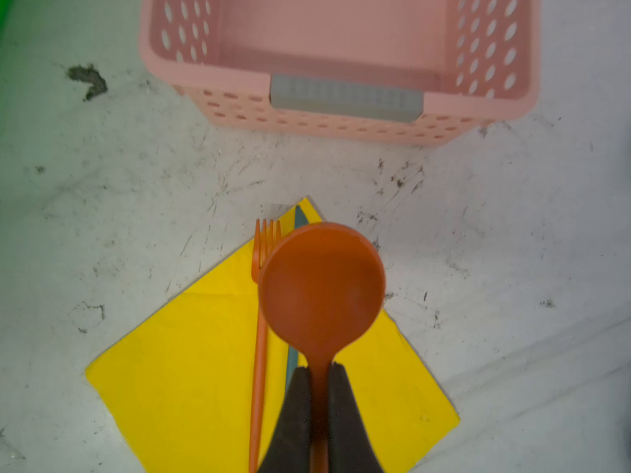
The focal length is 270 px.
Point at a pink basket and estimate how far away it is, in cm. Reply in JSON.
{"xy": [390, 69], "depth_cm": 22.5}
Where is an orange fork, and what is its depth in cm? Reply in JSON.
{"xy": [269, 236], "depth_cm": 20.3}
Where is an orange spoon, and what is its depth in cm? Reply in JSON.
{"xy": [322, 272], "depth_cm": 8.5}
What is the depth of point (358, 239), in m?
0.082
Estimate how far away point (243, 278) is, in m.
0.204
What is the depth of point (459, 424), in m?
0.210
